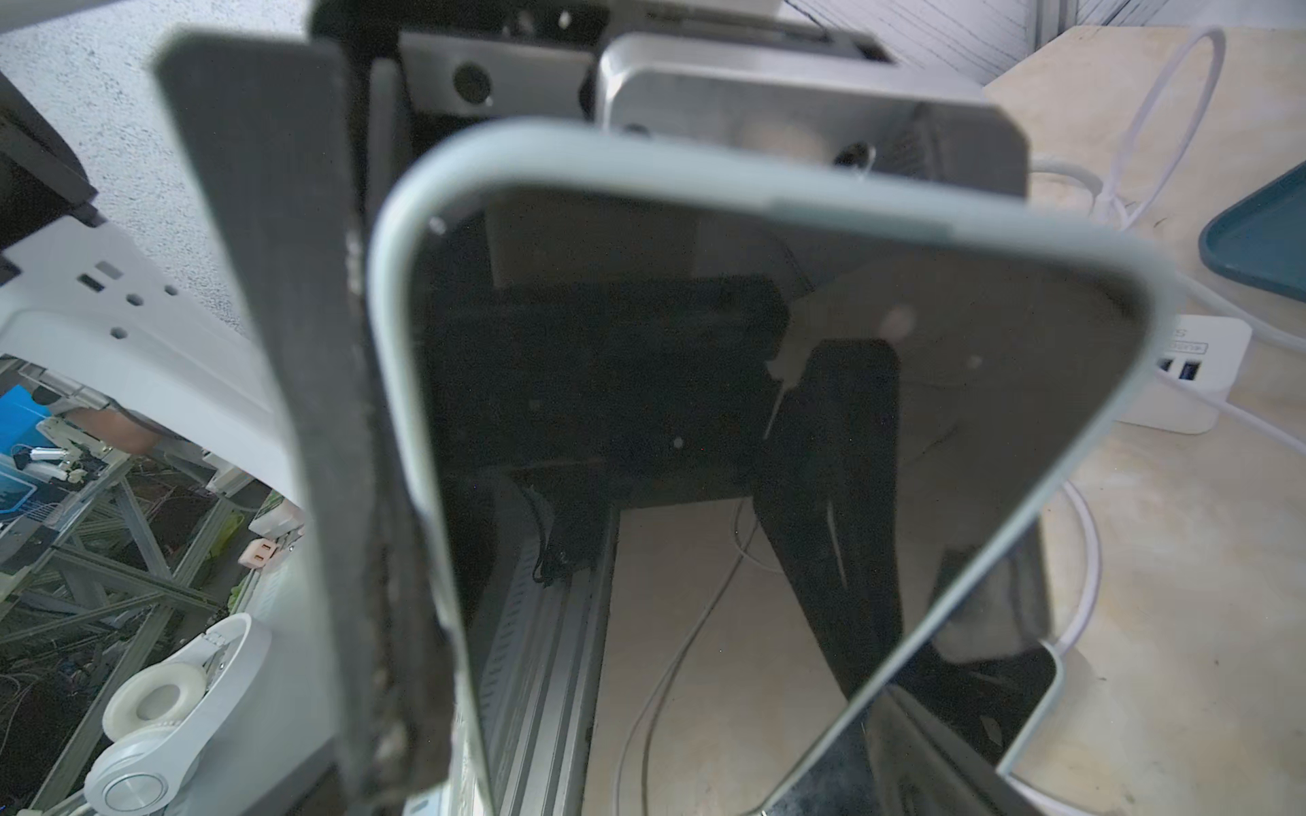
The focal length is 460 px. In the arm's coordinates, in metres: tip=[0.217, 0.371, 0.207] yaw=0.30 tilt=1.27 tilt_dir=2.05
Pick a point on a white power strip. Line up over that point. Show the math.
White power strip: at (1158, 403)
Spot straight below the gripper: (854, 811)
Gap right in the picture ≈ 0.199 m
Gap up in the picture ≈ 0.150 m
Picture right, in the arm's axes = (cos(yaw), sin(yaw)) = (cos(0.30), sin(0.30)) = (0.955, 0.296)
Picture up, in the arm's axes = (-sin(yaw), cos(yaw)) = (-0.296, 0.955)
Move = gap right × picture right + gap up × picture up = 0.199 × (0.955, 0.296) + 0.150 × (-0.296, 0.955) = (0.146, 0.202) m
Target = tip + move = (0.217, 0.371) + (0.146, 0.202) = (0.363, 0.573) m
Distance to move = √(0.146² + 0.202²) = 0.249 m
Lined up before the move (within 0.02 m)? 0.249 ≥ 0.02, so no
